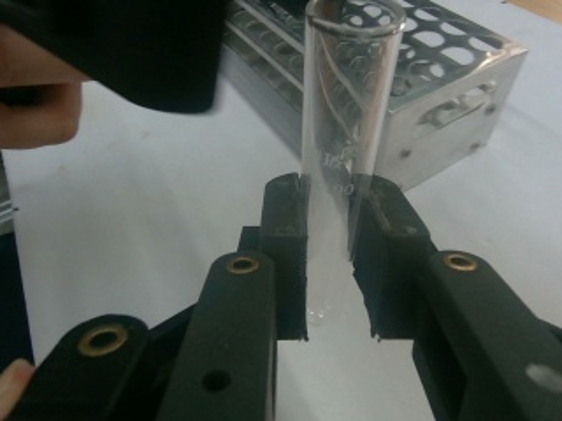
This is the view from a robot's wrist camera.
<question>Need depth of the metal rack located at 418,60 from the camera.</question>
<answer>21.1 cm</answer>
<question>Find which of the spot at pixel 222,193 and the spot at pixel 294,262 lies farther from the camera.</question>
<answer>The spot at pixel 222,193</answer>
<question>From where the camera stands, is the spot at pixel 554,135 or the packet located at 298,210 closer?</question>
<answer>I can't see the packet here.</answer>
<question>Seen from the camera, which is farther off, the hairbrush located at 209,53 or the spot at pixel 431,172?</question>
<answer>I can't find the hairbrush in this picture.</answer>
